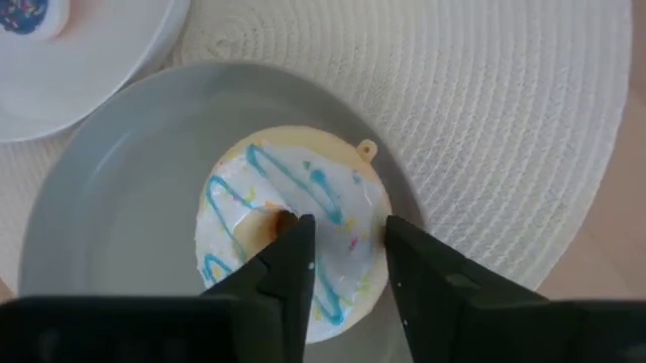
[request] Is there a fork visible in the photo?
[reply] No, there is not.
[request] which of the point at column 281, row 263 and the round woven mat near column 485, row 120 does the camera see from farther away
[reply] The round woven mat near column 485, row 120.
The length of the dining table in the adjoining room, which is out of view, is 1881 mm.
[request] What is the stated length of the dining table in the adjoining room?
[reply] 1881 mm
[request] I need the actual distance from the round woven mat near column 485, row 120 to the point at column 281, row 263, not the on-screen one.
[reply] About 4.8 inches.
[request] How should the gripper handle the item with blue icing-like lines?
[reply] It should grip the item gently by its outer edge to avoid squashing it or marking its decorated surface.
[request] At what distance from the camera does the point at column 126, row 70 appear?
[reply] About 7.1 inches.
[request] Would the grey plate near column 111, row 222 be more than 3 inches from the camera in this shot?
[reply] Yes.
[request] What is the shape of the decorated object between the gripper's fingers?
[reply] It is shaped like a ring, with a hole in its centre.
